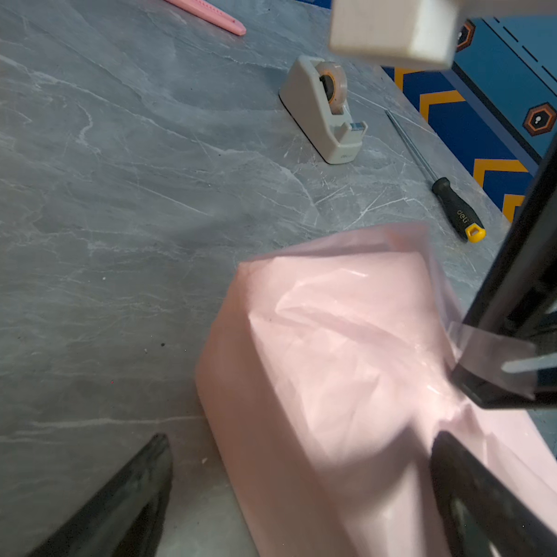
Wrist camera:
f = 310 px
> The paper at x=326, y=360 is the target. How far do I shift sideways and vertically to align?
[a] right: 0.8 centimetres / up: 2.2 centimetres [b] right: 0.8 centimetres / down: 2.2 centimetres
[a]
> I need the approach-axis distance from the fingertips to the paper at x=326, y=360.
1.3 centimetres
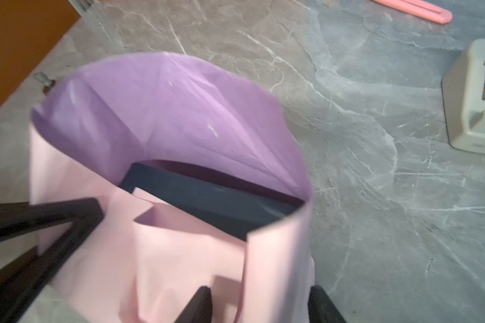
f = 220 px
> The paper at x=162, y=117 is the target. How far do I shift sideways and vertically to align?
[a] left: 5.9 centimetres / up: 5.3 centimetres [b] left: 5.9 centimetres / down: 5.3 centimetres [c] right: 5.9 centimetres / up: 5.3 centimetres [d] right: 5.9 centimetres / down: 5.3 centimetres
[a]
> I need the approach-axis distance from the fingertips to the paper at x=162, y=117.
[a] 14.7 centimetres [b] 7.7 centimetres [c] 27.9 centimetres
[b]
